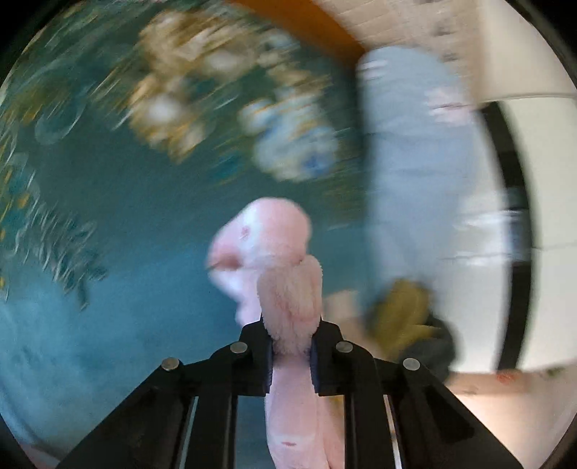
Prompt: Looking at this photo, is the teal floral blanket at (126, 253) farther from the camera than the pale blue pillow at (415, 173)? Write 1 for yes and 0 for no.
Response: 0

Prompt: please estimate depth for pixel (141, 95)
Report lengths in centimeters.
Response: 18 centimeters.

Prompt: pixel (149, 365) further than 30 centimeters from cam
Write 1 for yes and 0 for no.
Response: 0

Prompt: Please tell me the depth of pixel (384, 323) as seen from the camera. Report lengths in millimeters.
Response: 422 millimeters.

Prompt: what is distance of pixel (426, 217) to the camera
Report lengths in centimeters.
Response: 50 centimeters.

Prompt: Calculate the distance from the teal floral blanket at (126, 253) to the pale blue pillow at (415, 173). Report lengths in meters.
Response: 0.60 meters.

